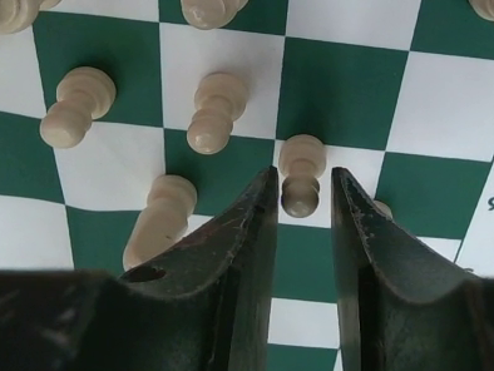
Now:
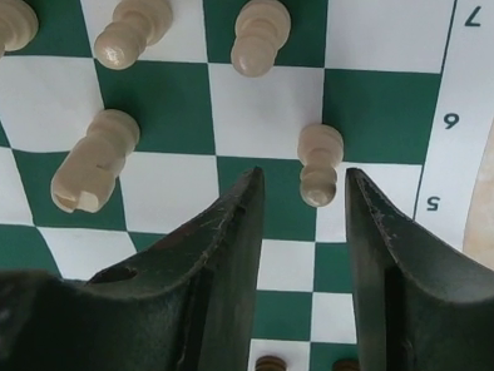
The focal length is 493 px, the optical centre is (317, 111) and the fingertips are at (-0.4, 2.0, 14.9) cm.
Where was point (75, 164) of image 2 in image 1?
[147, 235]
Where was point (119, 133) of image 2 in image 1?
[183, 201]
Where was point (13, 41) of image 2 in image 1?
[95, 113]
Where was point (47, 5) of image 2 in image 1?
[126, 78]
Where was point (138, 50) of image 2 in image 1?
[228, 136]
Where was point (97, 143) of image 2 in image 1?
[165, 212]
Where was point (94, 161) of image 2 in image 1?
[164, 231]
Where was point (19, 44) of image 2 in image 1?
[99, 115]
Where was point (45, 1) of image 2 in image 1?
[126, 74]
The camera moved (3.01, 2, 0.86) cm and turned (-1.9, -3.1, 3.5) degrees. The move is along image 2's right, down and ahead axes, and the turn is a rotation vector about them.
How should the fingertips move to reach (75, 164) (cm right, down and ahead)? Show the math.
Match in image 1: (147, 235)
Lens distortion: small
With the camera's turn undone = (147, 235) rotated by (1.9, 3.1, -3.5) degrees = (185, 225)
Disparity in x = 185 - 75 = 110 px
Pixels from centre = 185 - 317 = -132 px
Depth = (focal length · move right - pixels from centre · move ahead) / disparity = (493 · 3.01 - (-132) · 0.86) / 110 = (1483.93 - (-113.52)) / 110 = 1597.45 / 110 = 14.5 cm
Right of the camera = (x - centre x) · depth / focal length = (75 - 317) · 14.5 / 493 = -7.1 cm
Down from the camera = (y - centre y) · depth / focal length = (164 - 111) · 14.5 / 493 = 1.6 cm
From the fingertips = (right, down, depth) - fingertips = (-7.1, 1.6, 14.5) - (-0.4, 2.0, 14.9) = (-6.7, -0.4, -0.4) cm
If I closed now, would that point be between the fingertips? no
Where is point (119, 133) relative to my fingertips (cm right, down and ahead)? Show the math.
Match in image 1: (183, 201)
Lens distortion: small
With the camera's turn undone = (183, 201) rotated by (1.9, 3.1, -3.5) degrees = (217, 190)
Disparity in x = 217 - 119 = 98 px
Pixels from centre = 217 - 317 = -100 px
Depth = (focal length · move right - pixels from centre · move ahead) / disparity = (493 · 3.01 - (-100) · 0.86) / 98 = (1483.93 - (-86)) / 98 = 1569.93 / 98 = 16.0 cm
Right of the camera = (x - centre x) · depth / focal length = (119 - 317) · 16.0 / 493 = -6.4 cm
Down from the camera = (y - centre y) · depth / focal length = (133 - 111) · 16.0 / 493 = 0.7 cm
From the fingertips = (right, down, depth) - fingertips = (-6.4, 0.7, 16.0) - (-0.4, 2.0, 14.9) = (-6.0, -1.3, 1.1) cm
If I closed now, would that point be between the fingertips? no
